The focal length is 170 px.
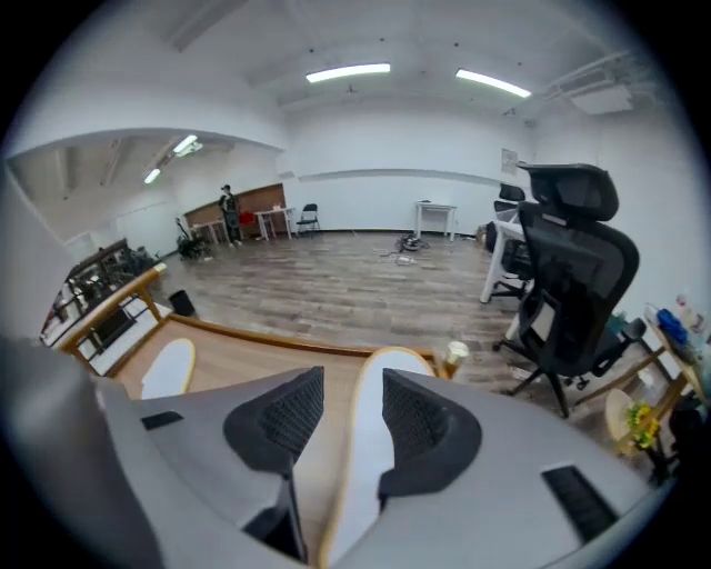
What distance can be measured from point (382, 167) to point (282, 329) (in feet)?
12.212

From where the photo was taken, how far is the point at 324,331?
1224mm

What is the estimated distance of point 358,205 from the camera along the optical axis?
3.763 m

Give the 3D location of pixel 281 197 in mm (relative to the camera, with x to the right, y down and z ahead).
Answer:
(-1848, -2392, 3914)

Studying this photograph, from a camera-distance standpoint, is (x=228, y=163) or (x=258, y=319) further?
(x=228, y=163)

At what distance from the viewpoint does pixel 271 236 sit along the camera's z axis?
4427mm

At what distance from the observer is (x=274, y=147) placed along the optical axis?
8.993 feet

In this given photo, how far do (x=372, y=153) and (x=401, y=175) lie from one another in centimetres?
77.9

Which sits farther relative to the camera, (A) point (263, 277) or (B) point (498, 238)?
(A) point (263, 277)

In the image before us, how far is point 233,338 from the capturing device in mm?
285

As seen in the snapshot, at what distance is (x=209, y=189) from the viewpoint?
400.7 cm

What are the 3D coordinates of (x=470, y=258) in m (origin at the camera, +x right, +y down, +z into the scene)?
(1.910, -0.484, 2.370)

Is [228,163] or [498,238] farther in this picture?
[228,163]

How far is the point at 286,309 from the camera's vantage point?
1490 mm

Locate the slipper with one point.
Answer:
(367, 457)

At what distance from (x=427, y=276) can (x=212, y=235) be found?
6212 mm

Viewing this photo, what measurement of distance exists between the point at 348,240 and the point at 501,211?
270.5cm

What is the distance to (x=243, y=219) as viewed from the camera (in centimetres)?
382.1
